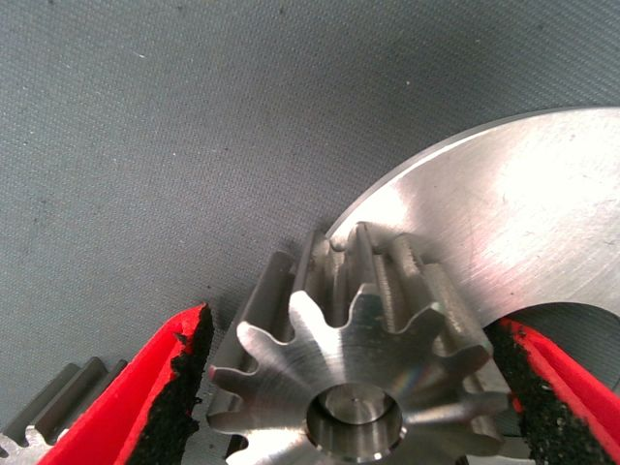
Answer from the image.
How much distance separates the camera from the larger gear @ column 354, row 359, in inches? 2.5 in, roughly.
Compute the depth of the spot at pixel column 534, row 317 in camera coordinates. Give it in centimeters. About 9.3 cm.
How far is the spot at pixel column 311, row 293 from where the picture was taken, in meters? About 0.063 m from the camera.
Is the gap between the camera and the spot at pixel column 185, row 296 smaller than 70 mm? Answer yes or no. No
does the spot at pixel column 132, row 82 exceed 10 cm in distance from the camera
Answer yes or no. No
